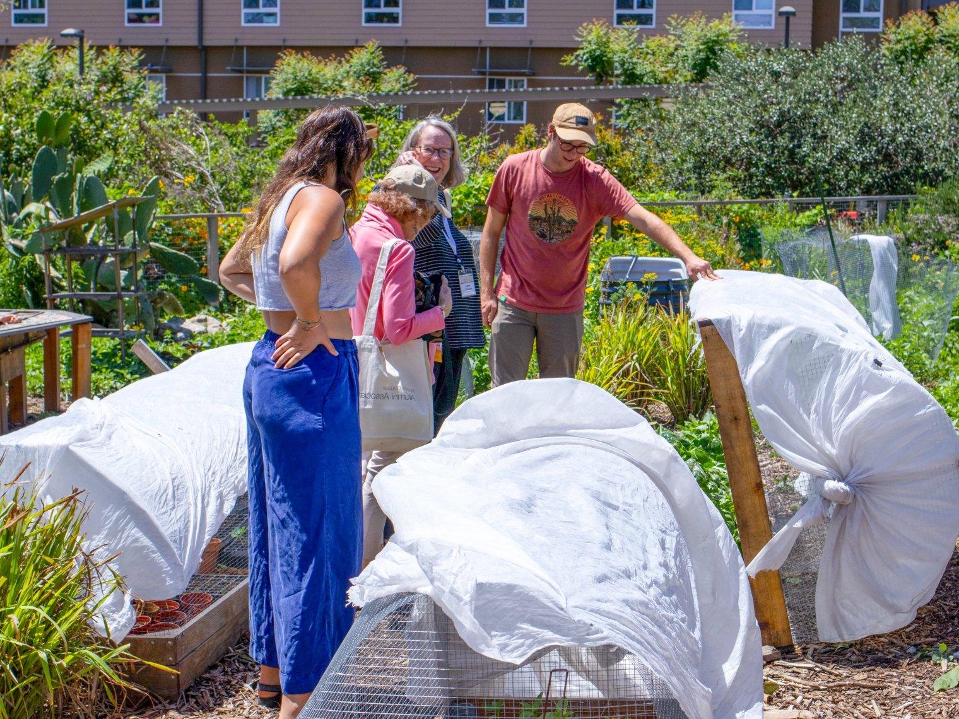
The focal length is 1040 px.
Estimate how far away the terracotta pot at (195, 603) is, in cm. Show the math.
Endpoints: (179, 601), (212, 601)
Real size ≈ 11.0 cm
Size in pixels = 212 - 179 = 33 px
Depth = focal length · real size / size in pixels = 1040 · 11.0 / 33 = 346.7 cm
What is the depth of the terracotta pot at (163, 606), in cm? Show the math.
Endpoints: (149, 602), (179, 605)
Real size ≈ 9.7 cm
Size in pixels = √((179 - 149)² + (605 - 602)²) = 30 px
Depth = focal length · real size / size in pixels = 1040 · 9.7 / 30 = 336.3 cm
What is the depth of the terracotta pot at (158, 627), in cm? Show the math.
Endpoints: (139, 632), (178, 626)
Real size ≈ 12.3 cm
Size in pixels = √((178 - 139)² + (632 - 626)²) = 39 px
Depth = focal length · real size / size in pixels = 1040 · 12.3 / 39 = 328.0 cm
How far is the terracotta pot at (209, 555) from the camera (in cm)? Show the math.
Endpoints: (216, 537), (204, 574)
Real size ≈ 13.9 cm
Size in pixels = √((216 - 204)² + (574 - 537)²) = 39 px
Depth = focal length · real size / size in pixels = 1040 · 13.9 / 39 = 370.7 cm
